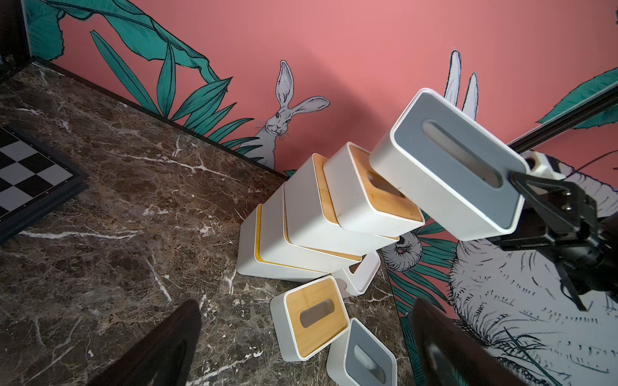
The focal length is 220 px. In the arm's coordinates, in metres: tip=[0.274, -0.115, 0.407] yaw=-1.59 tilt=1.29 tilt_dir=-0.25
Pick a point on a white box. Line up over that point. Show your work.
White box: at (372, 208)
Where the gripper would land: (139, 372)
Gap right in the picture: about 0.152 m
Gap up in the picture: about 0.149 m
Picture right, in the arm's axes = (cos(yaw), sin(yaw)) = (cos(-1.59), sin(-1.59)) = (-0.019, -1.000)
Picture up, in the arm's axes = (-sin(yaw), cos(yaw)) = (1.000, -0.019)
Move = gap right * picture right + gap up * picture up = 0.152 * (-0.019, -1.000) + 0.149 * (1.000, -0.019) = (0.146, -0.155) m
New position = tip + move = (0.274, -0.115) + (0.146, -0.155) = (0.420, -0.270) m
Length of the move = sqrt(0.146^2 + (-0.155)^2) = 0.213 m
Lined up before moving (within 0.02 m)? 0.213 >= 0.02, so no
